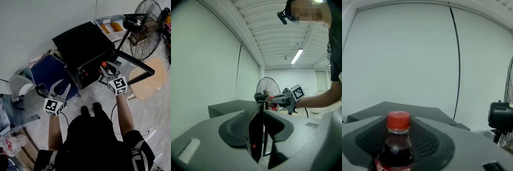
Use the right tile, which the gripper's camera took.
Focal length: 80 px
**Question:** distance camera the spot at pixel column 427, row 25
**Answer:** The spot at pixel column 427, row 25 sits about 904 mm away.

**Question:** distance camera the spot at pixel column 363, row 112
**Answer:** The spot at pixel column 363, row 112 sits about 218 mm away.

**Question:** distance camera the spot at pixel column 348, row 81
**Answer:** The spot at pixel column 348, row 81 sits about 701 mm away.

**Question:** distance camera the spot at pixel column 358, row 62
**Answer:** The spot at pixel column 358, row 62 sits about 729 mm away.

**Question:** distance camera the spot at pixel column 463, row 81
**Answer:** The spot at pixel column 463, row 81 sits about 970 mm away.

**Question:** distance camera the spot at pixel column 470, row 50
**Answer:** The spot at pixel column 470, row 50 sits about 1000 mm away.

